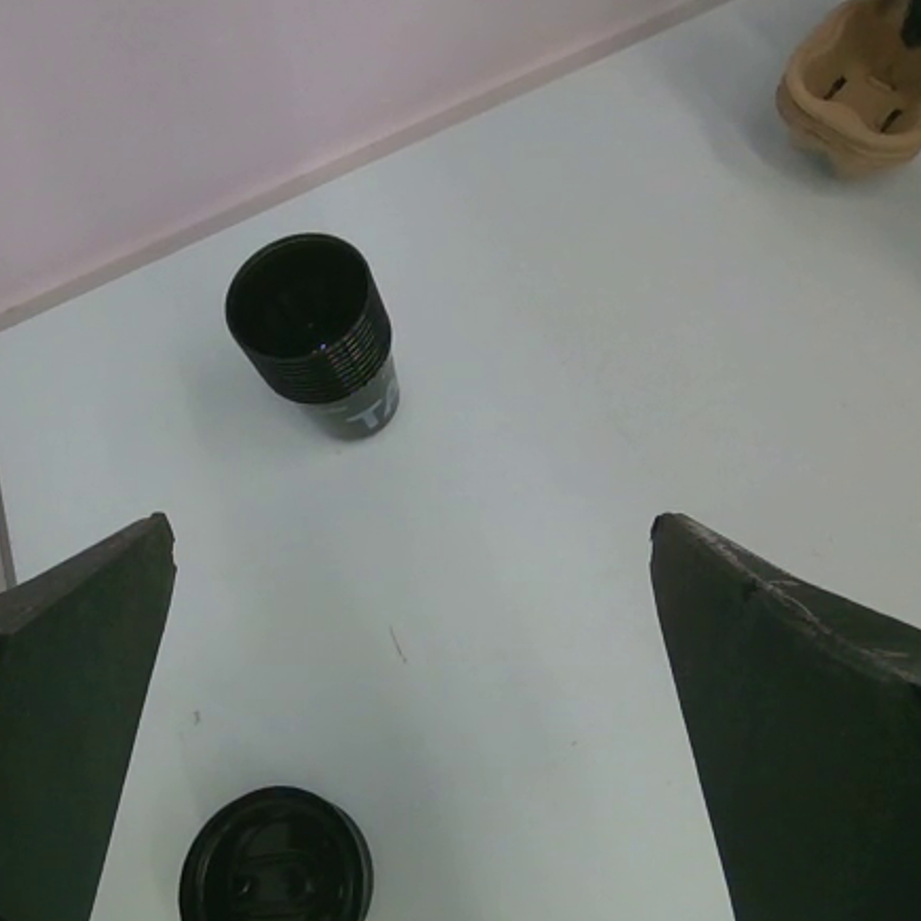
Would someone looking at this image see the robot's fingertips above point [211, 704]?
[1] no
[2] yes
2
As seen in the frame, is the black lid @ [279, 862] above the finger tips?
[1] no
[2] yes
1
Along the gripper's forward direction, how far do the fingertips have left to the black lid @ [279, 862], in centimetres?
1.8 centimetres
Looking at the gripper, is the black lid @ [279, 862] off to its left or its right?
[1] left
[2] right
1
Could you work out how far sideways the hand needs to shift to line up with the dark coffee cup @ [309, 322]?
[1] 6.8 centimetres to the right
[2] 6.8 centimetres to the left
2
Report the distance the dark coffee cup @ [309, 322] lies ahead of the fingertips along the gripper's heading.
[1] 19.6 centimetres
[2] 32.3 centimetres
2
